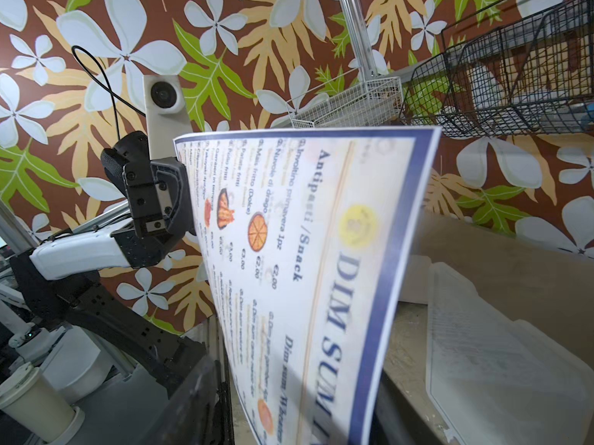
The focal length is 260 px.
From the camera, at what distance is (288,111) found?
2.490ft

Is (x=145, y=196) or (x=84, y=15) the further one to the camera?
(x=84, y=15)

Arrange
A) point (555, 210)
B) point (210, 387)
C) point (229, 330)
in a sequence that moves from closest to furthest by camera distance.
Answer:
point (210, 387) < point (229, 330) < point (555, 210)

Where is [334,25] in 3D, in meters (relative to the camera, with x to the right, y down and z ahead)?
(0.108, -0.530, 0.746)

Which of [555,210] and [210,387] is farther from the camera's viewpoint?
[555,210]

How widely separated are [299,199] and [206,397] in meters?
0.067

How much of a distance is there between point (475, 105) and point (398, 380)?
1.778 feet

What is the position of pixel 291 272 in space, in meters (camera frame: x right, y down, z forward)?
(-0.002, 0.015, 0.080)

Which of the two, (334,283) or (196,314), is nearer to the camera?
(334,283)

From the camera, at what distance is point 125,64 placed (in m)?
0.598

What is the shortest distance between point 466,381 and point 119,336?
0.533 m

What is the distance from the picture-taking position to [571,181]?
0.491m

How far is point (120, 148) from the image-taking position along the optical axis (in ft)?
0.961

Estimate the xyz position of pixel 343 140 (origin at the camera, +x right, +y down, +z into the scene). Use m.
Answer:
(0.011, -0.019, 0.064)

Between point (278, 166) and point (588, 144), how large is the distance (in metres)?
0.612

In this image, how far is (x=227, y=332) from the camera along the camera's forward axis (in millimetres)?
134

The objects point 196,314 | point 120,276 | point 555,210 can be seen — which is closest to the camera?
point 555,210

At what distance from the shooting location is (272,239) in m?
0.088

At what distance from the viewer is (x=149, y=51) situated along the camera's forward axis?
0.609m

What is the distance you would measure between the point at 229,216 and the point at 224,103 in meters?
0.673

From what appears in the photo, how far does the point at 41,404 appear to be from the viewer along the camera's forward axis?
59.0 centimetres

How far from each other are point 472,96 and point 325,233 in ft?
2.191

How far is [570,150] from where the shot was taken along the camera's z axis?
47.1 centimetres
